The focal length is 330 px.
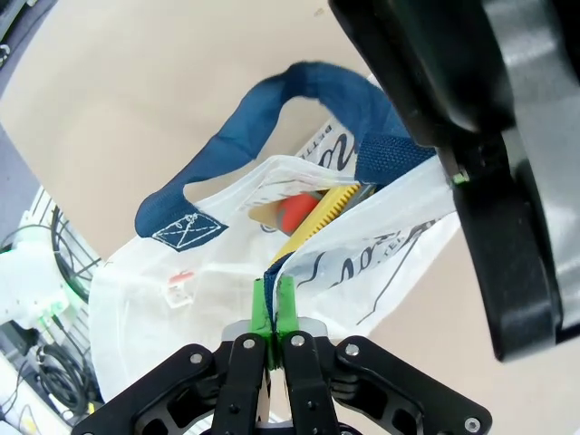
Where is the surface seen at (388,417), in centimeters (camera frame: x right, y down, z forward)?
(3.0, 6.0, 8.7)

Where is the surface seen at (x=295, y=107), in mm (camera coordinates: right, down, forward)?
(6, -126, 344)

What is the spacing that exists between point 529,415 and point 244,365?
1.992ft

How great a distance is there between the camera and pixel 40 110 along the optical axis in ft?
1.217

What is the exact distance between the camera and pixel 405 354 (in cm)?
38.9

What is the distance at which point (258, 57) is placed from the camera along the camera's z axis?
338 mm

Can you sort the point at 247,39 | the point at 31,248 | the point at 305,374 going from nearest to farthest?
1. the point at 305,374
2. the point at 247,39
3. the point at 31,248

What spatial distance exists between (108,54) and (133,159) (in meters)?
0.153

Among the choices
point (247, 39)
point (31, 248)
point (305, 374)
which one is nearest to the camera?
point (305, 374)

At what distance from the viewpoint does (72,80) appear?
0.360 m

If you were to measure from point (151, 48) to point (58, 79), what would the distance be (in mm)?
165

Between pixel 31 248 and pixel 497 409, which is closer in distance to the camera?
pixel 497 409

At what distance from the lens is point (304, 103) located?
1.124ft

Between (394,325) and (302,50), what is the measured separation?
34.3 cm

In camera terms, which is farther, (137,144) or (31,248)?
(31,248)

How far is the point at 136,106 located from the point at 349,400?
393 mm

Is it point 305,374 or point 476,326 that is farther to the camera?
point 476,326

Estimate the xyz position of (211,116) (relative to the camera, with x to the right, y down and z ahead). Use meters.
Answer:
(-0.090, -0.122, 0.355)

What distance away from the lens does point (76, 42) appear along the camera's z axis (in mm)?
350

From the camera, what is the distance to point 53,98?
0.366 metres

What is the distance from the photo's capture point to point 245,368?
90 mm

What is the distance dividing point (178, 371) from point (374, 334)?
1.120ft

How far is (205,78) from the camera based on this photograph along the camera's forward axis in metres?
0.348
